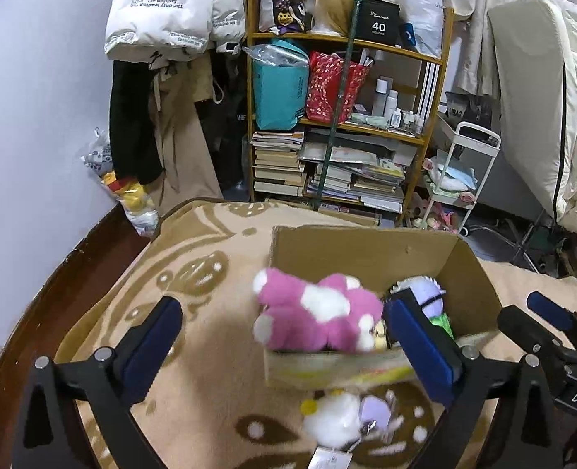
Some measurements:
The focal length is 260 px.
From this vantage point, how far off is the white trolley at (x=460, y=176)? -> 77.9 centimetres
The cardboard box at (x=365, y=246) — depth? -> 28.8 centimetres
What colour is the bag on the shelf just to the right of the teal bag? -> Red
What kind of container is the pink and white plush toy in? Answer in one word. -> Box
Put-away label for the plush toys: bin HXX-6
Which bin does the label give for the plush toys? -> The plush toys should go in bin HXX-6.
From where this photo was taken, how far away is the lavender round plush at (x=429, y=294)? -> 27.3 centimetres
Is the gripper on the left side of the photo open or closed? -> It is open
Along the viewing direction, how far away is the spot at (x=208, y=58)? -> 73.7 centimetres
